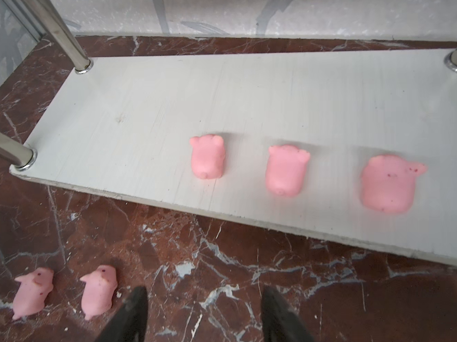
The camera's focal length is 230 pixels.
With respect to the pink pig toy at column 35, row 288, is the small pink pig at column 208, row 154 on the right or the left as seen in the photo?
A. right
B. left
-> A.
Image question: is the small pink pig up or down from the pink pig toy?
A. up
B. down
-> A.
